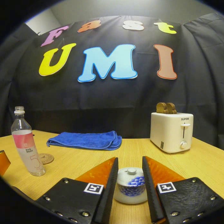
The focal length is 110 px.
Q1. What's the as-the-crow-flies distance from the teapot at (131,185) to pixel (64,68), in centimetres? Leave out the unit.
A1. 73.6

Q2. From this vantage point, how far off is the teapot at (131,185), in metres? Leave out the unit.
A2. 0.110

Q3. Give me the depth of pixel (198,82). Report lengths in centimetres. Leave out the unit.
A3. 47.3

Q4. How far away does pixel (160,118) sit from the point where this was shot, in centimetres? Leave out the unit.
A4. 36.1

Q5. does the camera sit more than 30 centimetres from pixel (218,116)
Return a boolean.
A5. True

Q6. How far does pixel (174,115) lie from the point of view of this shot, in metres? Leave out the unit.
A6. 0.300

